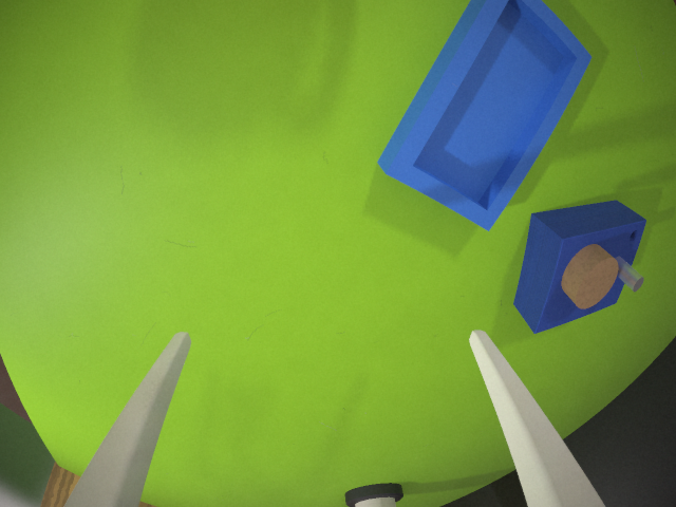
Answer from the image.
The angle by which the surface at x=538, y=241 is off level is 90 degrees.
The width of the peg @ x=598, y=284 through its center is 3.4cm.
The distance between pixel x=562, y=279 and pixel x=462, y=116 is 10.4cm.
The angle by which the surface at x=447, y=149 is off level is 0 degrees.
